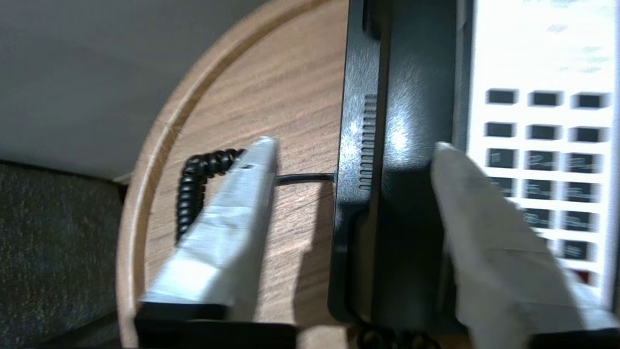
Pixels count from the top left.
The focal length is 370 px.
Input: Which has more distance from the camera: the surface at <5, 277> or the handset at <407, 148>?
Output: surface at <5, 277>
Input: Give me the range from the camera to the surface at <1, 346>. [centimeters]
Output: 44.4
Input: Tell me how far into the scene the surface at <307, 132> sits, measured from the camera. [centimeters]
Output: 24.9
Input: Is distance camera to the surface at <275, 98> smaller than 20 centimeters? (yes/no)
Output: No.
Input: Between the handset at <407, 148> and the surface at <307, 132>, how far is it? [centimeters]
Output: 9.2
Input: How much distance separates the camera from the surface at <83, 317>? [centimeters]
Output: 57.7
